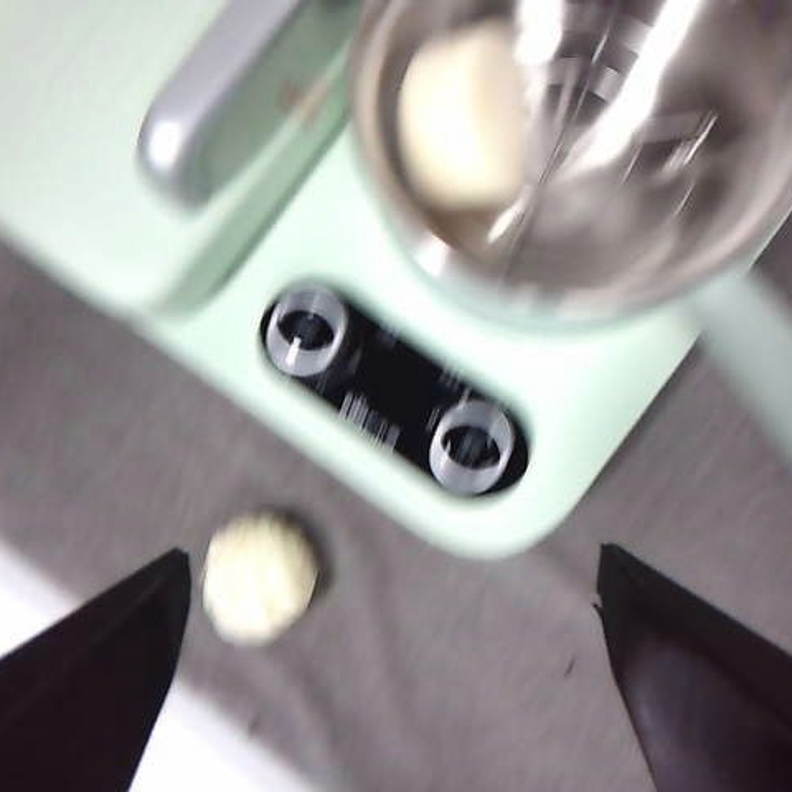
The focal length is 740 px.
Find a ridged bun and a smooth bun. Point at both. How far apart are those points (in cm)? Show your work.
Ridged bun: at (261, 575), depth ≈ 35.1 cm
Smooth bun: at (462, 116), depth ≈ 26.1 cm
Difference in the image plane ≈ 20.2 cm
Depth difference = 35.1 - 26.1 = 9.0 cm
Distance = √(difference in the image plane² + depth difference²) = √(20.2² + 9.0²) = 22.1 cm
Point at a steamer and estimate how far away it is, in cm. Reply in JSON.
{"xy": [603, 248], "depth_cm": 27.0}
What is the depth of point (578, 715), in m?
0.360
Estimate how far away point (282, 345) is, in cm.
31.2
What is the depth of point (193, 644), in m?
0.380
